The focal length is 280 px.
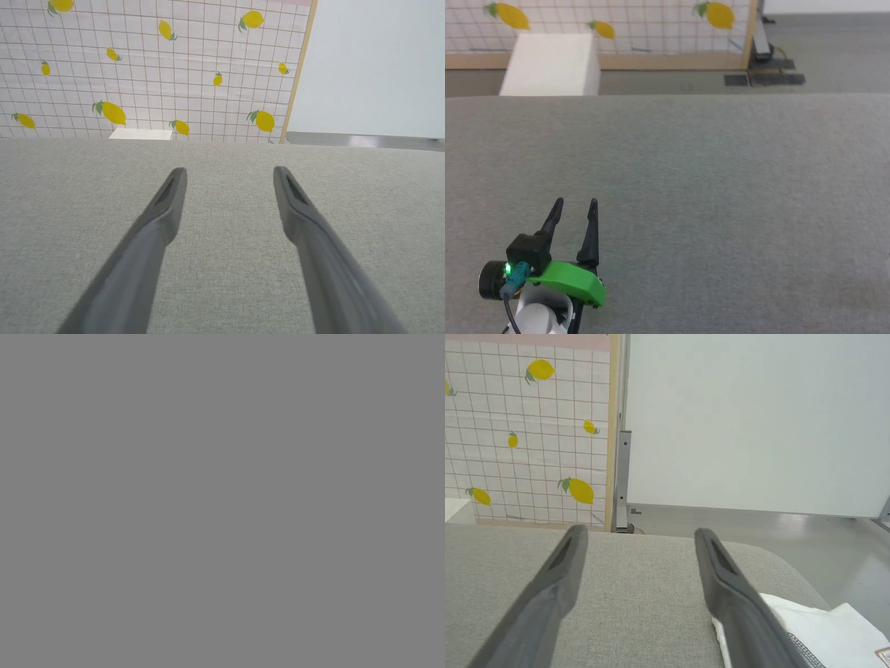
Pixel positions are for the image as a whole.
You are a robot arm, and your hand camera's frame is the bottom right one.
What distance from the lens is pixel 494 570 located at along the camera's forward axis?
30.7 centimetres

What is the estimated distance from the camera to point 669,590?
1.100ft

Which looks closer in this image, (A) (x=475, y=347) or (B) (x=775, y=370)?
(A) (x=475, y=347)

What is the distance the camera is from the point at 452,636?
222 millimetres

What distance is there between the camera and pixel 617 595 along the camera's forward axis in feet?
1.013

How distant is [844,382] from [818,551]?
637 millimetres

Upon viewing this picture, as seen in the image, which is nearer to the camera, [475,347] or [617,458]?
[475,347]

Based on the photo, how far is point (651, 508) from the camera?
126.4cm

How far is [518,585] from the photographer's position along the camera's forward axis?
0.292 m

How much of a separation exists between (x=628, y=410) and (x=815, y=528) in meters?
1.004

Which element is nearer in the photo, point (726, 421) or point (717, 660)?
point (717, 660)

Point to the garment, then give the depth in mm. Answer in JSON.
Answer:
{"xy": [840, 644], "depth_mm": 313}

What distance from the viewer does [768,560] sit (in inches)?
18.07

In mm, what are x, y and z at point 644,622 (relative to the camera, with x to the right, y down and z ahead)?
(-24, 126, 282)

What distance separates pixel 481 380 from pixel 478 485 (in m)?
0.337

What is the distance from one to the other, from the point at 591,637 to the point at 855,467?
1280 mm

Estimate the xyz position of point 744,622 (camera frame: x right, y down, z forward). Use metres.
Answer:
(0.019, 0.031, 0.073)

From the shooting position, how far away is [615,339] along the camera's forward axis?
730 mm
